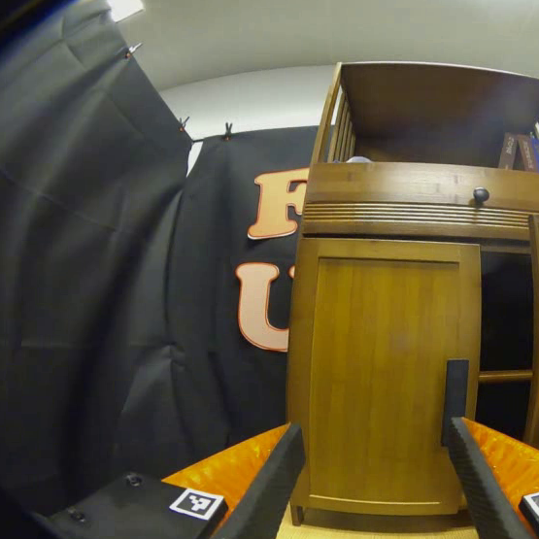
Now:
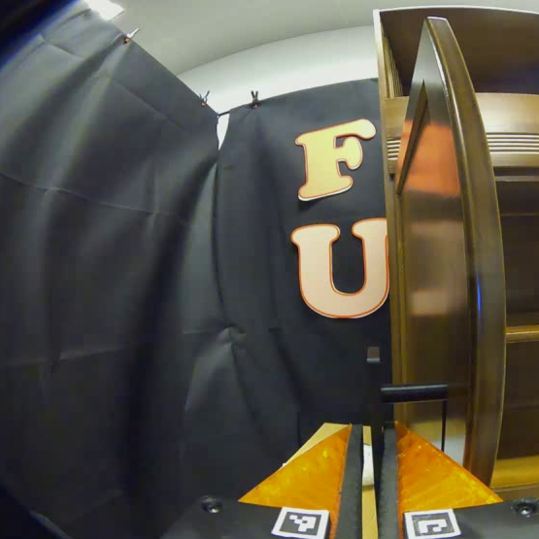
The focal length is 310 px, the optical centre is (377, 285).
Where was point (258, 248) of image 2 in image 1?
[206, 276]
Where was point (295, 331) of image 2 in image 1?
[230, 357]
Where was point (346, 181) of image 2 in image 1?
[291, 225]
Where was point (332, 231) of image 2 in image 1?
[273, 271]
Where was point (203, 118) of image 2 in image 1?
[179, 144]
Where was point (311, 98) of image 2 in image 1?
[277, 138]
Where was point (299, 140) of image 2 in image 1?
[258, 179]
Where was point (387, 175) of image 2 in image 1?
[302, 234]
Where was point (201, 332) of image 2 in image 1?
[145, 345]
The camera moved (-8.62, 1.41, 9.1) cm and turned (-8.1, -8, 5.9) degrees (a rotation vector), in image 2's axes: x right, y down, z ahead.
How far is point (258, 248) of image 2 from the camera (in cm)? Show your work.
Same point in image 1: (206, 276)
Lens distortion: too large to triangulate
Depth ≈ 100.9 cm
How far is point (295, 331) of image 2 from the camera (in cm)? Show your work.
Same point in image 1: (230, 357)
Lens distortion: too large to triangulate
Depth ≈ 101.3 cm
